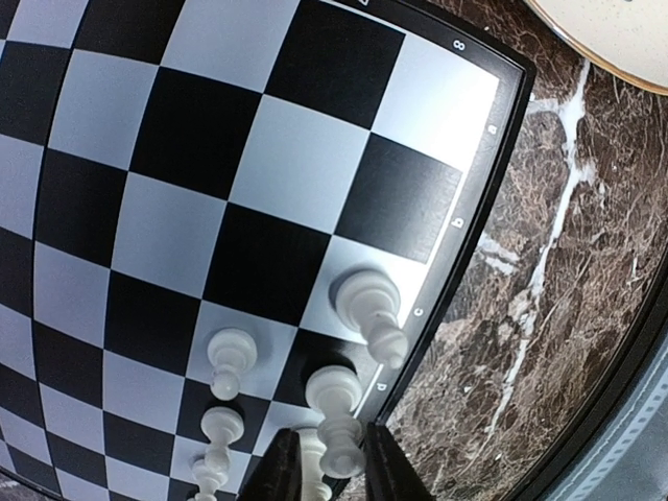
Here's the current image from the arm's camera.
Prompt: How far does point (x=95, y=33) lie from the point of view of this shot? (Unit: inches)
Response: 3.1 in.

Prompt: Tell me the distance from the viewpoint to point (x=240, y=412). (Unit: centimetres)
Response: 11.9 cm.

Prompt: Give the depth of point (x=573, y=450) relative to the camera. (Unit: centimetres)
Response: 18.3 cm.

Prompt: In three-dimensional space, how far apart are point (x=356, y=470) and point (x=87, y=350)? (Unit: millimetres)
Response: 99 mm.

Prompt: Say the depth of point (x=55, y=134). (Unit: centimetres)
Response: 8.5 cm.

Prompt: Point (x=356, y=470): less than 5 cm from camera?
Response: No.

